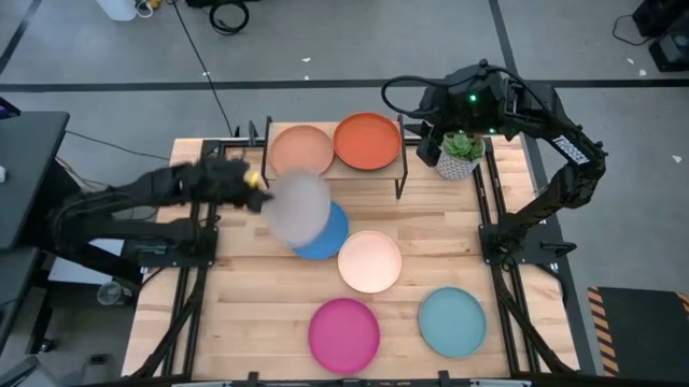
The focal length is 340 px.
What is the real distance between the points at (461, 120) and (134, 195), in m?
0.64
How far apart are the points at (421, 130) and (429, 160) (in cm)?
6.2
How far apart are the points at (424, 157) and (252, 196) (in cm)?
36.8
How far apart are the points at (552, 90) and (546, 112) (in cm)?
5.0
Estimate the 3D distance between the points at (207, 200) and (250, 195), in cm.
9.3
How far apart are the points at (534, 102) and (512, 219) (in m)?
0.45
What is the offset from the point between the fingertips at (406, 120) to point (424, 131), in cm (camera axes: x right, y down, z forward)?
2.3, 3.5, -6.7
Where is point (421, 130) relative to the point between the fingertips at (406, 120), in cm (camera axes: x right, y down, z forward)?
1.5, 3.4, -7.4
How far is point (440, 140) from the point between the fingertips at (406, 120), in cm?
9.6
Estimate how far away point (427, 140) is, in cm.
62.5
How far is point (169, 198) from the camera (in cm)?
67.6
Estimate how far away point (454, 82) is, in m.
0.54
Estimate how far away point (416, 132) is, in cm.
69.7
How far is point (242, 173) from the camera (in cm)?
78.1
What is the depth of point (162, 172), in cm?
68.8
